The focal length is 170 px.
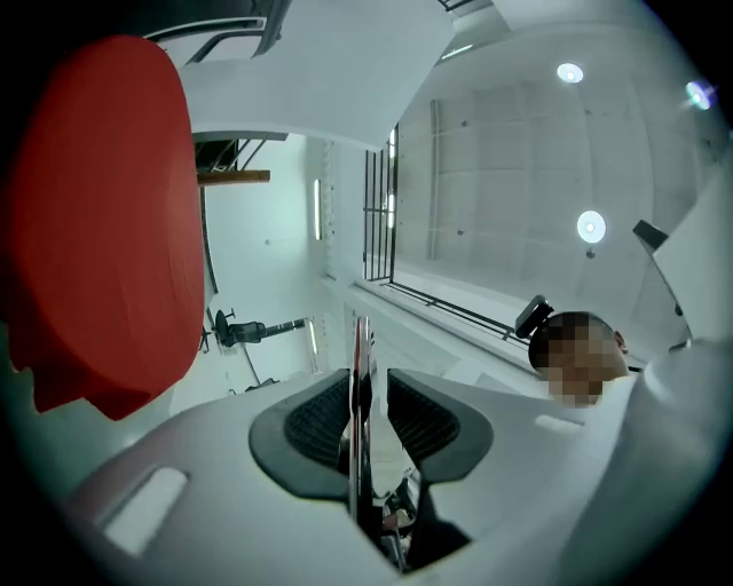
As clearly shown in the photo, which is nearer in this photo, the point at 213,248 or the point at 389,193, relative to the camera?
the point at 213,248

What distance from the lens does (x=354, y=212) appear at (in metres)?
2.953

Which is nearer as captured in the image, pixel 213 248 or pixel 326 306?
pixel 213 248

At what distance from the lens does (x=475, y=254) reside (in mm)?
4188

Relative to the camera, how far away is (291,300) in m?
3.970

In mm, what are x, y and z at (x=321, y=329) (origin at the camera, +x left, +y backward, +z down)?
(1356, -4789, 1167)

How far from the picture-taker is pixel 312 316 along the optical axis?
14.519 ft

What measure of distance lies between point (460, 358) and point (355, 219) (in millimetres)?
2710

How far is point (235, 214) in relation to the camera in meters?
2.711

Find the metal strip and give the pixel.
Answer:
(361,379)

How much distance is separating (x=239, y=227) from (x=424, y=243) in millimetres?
5081

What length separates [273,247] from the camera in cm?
336.3

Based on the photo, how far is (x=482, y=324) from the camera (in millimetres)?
2237

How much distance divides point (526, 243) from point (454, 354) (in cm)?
374.5

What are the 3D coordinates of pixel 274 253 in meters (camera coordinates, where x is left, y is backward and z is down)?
(2.024, -3.413, -0.753)

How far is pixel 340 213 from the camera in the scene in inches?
112.47

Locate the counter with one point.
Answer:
(104, 230)

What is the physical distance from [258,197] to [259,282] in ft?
5.808

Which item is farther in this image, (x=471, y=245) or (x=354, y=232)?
(x=471, y=245)
